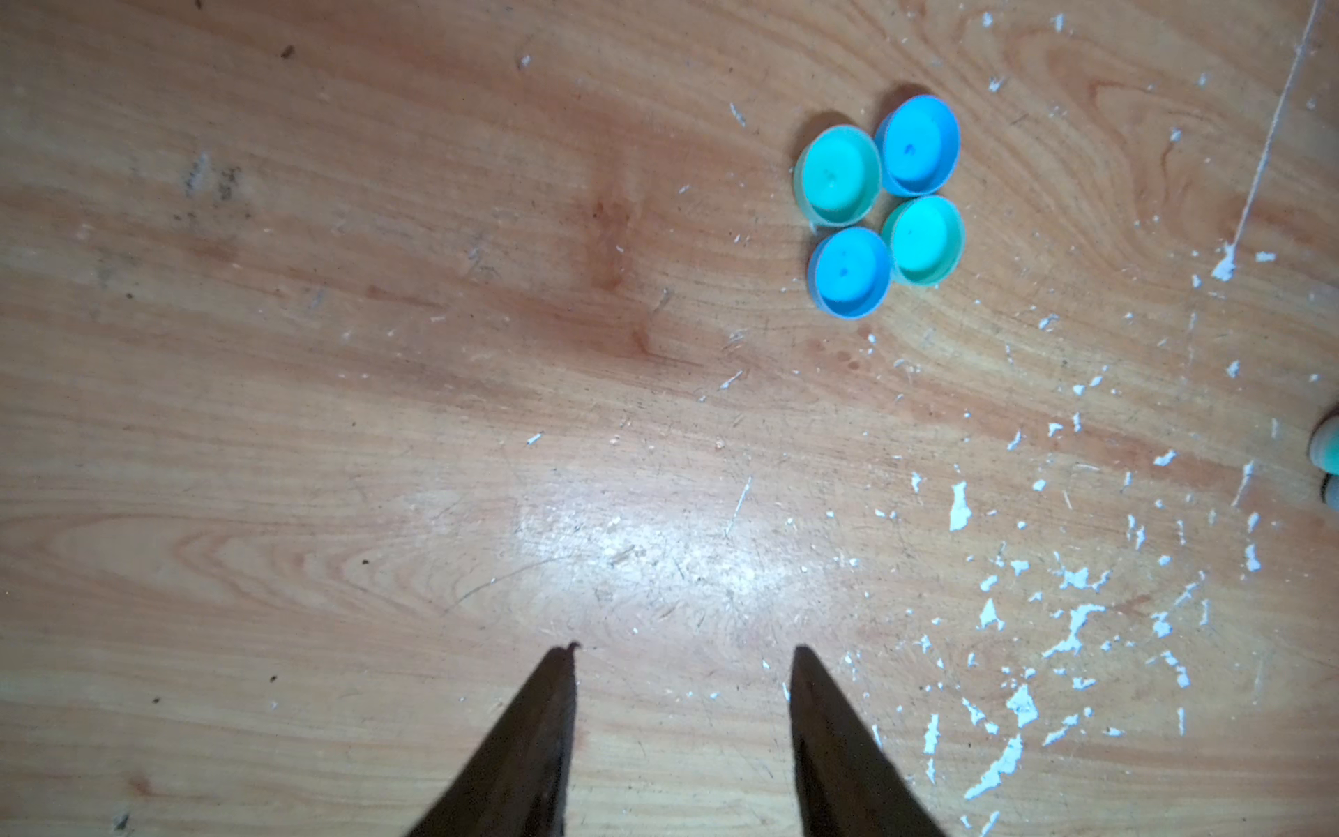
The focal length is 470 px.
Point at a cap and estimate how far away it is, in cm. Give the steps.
Location: (918, 137)
Opposite edges: (879, 152), (960, 138)
Apparent size = sqrt((960 - 879)^2 + (152 - 138)^2) = 82 px
Physical size: about 2.6 cm
Distance from the camera = focal length * physical size / apparent size = 470 * 2.6 / 82 = 14.9 cm
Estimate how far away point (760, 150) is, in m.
0.144
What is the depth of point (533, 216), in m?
0.136
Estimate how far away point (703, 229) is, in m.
0.146
